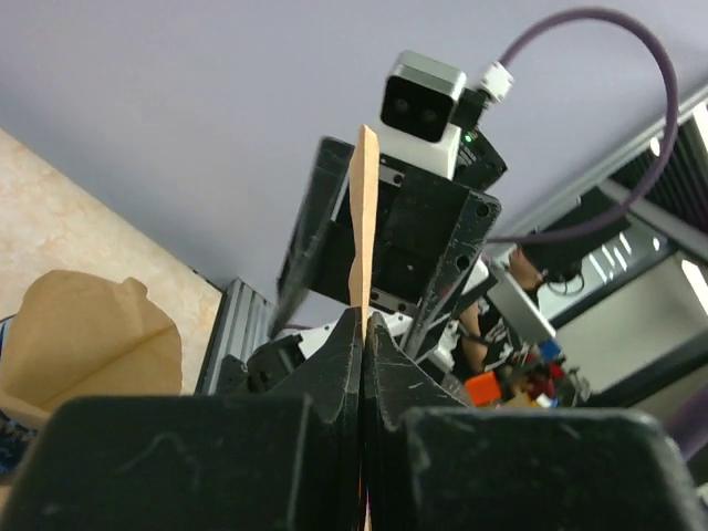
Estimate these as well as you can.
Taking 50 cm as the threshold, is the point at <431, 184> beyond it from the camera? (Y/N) N.
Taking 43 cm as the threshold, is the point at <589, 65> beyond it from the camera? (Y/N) Y.
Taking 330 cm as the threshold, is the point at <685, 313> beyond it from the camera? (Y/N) Y.
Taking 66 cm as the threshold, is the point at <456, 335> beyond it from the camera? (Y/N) Y.
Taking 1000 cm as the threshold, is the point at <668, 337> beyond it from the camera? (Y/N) N.
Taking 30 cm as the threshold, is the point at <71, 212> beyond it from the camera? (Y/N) Y.
